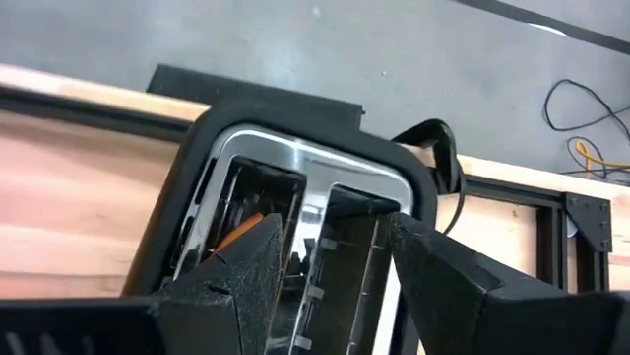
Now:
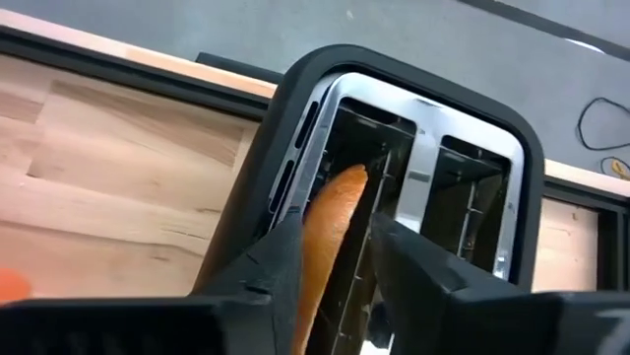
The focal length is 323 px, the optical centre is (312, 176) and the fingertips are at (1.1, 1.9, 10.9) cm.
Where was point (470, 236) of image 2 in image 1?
[370, 267]
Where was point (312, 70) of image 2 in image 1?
[208, 130]
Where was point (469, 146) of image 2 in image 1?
[359, 191]
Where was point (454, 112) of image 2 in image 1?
[345, 160]
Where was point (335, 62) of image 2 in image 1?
[230, 120]
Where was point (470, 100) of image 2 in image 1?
[362, 144]
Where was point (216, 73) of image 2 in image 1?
[154, 101]
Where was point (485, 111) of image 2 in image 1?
[376, 156]
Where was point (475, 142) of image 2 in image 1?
[363, 189]
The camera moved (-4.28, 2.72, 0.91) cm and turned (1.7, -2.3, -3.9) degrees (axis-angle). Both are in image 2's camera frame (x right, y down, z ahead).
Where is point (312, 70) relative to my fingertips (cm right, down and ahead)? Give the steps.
In image 1: (208, 130)
Lens distortion: small
Corrected for the turn = (208, 130) rotated by (-1.7, 2.3, 3.9) degrees = (225, 134)
Parallax in x = 225 - 312 = -87 px
Pixels from centre = 225 - 312 = -87 px
Depth = (focal length * move right - pixels from centre * move ahead) / parallax = (323 * (-4.28) - (-87) * 0.91) / (-87) = (-1382.44 - (-79.17)) / (-87) = -1303.27 / (-87) = 15.0 cm
Right of the camera = (x - centre x) * depth / focal length = (312 - 312) * 15.0 / 323 = 0.0 cm
Down from the camera = (y - centre y) * depth / focal length = (70 - 176) * 15.0 / 323 = -4.9 cm
Offset = (right, down, depth) - fingertips = (0.0, -4.9, 15.0) - (1.1, 1.9, 10.9) = (-1.1, -6.8, 4.1) cm
Would the fingertips close on that exact spot? no
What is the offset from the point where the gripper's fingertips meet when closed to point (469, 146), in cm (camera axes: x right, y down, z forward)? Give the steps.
In image 1: (359, 191)
Lens distortion: small
Corrected for the turn = (359, 191) rotated by (-1.7, 2.3, 3.9) degrees = (371, 204)
Parallax in x = 371 - 469 = -98 px
Pixels from centre = 371 - 312 = 59 px
Depth = (focal length * move right - pixels from centre * move ahead) / parallax = (323 * (-4.28) - 59 * 0.91) / (-98) = (-1382.44 - 53.69) / (-98) = -1436.13 / (-98) = 14.7 cm
Right of the camera = (x - centre x) * depth / focal length = (469 - 312) * 14.7 / 323 = 7.1 cm
Down from the camera = (y - centre y) * depth / focal length = (146 - 176) * 14.7 / 323 = -1.4 cm
Offset = (right, down, depth) - fingertips = (7.1, -1.4, 14.7) - (1.1, 1.9, 10.9) = (6.0, -3.3, 3.8) cm
Would the fingertips close on that exact spot? no
